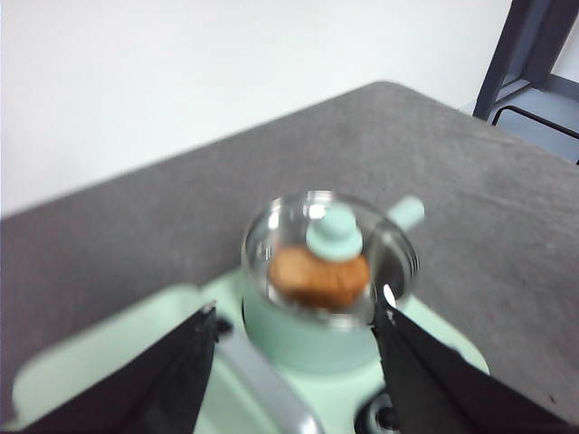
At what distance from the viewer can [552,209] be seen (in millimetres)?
678

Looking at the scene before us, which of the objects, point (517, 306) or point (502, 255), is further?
point (502, 255)

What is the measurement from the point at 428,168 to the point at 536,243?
21.4 centimetres

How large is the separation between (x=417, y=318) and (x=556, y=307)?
0.758 feet

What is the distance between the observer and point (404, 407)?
98 millimetres

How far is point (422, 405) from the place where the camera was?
0.286ft

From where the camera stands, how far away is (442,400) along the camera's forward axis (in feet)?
0.25

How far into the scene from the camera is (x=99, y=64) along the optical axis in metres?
0.55

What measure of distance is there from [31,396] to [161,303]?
0.12 meters

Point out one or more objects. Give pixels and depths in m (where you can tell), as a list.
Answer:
- clear glass lid (330,237)
- orange-brown potato (318,278): 0.358 m

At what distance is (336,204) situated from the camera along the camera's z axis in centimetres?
42.7

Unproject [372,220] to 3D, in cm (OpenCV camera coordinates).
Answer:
(7.7, 0.3, 41.6)

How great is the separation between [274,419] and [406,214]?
0.26m

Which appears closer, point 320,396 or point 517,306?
point 320,396

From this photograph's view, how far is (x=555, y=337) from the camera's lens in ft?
1.61

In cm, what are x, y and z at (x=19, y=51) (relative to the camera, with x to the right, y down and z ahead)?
(-32.3, -19.3, 47.9)

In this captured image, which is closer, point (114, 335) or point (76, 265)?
point (114, 335)

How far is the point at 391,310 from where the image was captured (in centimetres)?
11.2
